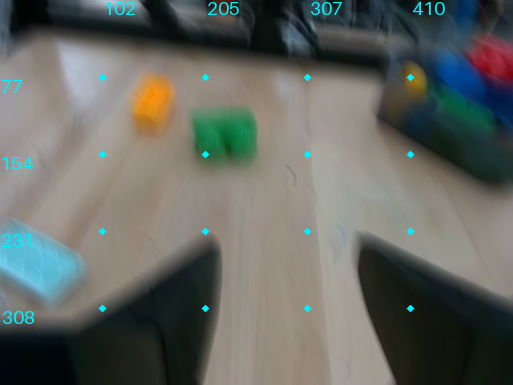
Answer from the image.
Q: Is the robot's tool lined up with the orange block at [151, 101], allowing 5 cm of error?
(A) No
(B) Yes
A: A
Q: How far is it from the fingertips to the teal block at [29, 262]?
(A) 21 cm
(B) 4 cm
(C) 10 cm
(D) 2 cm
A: A
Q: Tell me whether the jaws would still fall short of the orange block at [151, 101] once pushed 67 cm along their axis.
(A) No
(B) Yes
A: A
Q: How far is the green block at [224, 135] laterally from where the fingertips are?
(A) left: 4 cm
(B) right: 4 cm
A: A
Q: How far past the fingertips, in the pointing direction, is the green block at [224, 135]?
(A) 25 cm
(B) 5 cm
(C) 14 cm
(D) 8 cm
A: A
